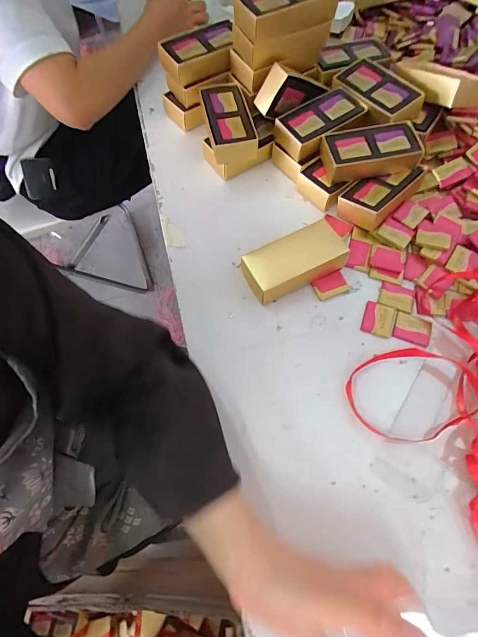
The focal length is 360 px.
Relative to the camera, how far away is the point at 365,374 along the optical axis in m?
0.39

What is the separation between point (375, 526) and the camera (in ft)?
1.09

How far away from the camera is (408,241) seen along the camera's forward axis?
451mm

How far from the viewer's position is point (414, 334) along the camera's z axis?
16.07 inches

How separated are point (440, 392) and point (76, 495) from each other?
0.40 m

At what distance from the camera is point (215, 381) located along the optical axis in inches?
15.21

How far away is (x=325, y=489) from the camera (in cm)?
34.4

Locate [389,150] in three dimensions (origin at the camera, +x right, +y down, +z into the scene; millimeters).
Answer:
(187, -209, 451)

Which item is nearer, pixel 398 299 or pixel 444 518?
pixel 444 518

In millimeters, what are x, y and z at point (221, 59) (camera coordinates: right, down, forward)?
(-25, -369, 518)

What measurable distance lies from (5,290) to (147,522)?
335mm

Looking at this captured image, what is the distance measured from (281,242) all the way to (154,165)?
0.24 m

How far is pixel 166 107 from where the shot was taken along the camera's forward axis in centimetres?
56.3

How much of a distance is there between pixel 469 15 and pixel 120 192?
713 mm

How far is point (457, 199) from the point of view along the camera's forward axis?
1.565ft

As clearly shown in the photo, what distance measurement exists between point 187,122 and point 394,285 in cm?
37.5

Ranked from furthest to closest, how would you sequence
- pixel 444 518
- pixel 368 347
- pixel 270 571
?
pixel 368 347
pixel 444 518
pixel 270 571

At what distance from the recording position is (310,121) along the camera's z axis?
46.9cm

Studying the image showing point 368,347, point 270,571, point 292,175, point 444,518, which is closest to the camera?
point 270,571

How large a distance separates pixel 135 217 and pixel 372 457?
1.40 meters

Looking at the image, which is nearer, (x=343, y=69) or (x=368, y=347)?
(x=368, y=347)

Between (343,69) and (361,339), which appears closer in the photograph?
(361,339)

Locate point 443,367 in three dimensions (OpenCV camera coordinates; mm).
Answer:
(225, 54, 401)
